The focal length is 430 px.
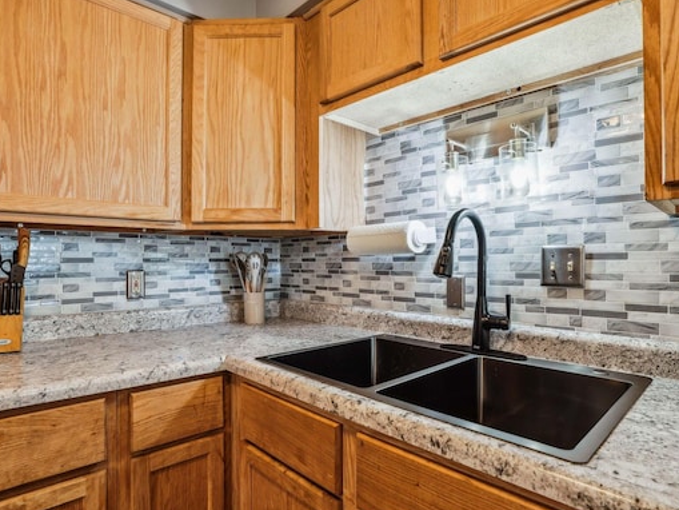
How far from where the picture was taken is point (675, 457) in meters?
0.59

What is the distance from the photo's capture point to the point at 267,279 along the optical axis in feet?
6.89

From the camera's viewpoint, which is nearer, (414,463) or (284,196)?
(414,463)

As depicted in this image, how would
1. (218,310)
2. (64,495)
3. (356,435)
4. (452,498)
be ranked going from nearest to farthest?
1. (452,498)
2. (356,435)
3. (64,495)
4. (218,310)

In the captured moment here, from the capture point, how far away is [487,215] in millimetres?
1351

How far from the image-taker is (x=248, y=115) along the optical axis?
1588 millimetres

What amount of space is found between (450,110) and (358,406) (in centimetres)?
105

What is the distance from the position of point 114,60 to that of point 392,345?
1.32 m

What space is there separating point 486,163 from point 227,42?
1.03 metres

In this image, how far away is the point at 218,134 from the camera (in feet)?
5.17

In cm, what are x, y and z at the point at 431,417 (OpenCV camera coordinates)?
(17, 29, 76)

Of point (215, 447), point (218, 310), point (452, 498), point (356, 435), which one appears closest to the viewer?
point (452, 498)

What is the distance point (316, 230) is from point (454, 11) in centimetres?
84

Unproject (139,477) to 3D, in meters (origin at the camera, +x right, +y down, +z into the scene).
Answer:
(-0.53, 0.58, 1.14)

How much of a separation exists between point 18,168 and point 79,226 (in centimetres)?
24

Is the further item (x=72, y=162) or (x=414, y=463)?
(x=72, y=162)

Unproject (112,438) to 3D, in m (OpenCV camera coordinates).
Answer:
(-0.58, 0.47, 1.11)

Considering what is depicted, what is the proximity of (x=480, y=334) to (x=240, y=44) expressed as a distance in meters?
1.32

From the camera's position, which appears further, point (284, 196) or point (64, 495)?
point (284, 196)

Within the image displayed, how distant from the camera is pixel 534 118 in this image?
1237 mm

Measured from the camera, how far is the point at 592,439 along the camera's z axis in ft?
2.13

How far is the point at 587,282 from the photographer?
1129 millimetres

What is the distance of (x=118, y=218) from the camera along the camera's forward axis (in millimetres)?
1439
